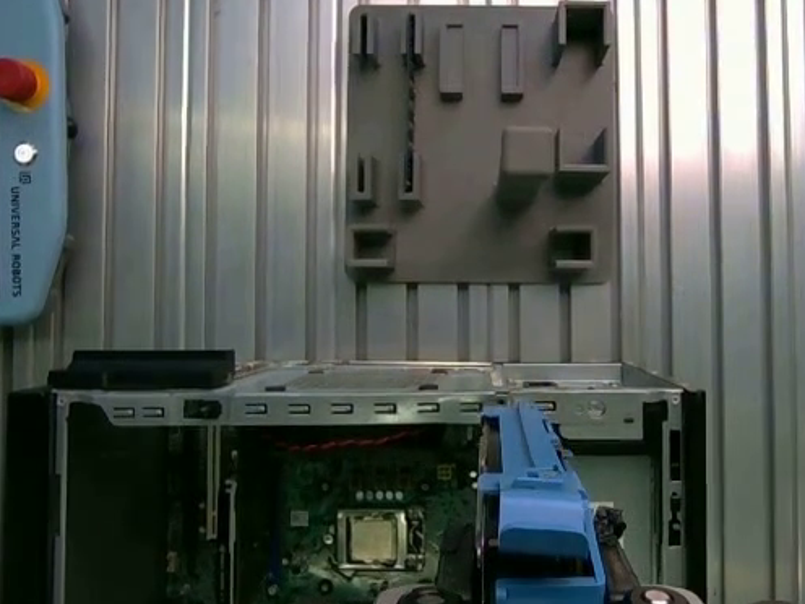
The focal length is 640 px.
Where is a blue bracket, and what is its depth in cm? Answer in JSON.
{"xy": [549, 585], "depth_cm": 12.1}
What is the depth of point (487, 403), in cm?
32.9
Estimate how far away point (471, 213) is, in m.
0.497
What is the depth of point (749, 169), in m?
0.506
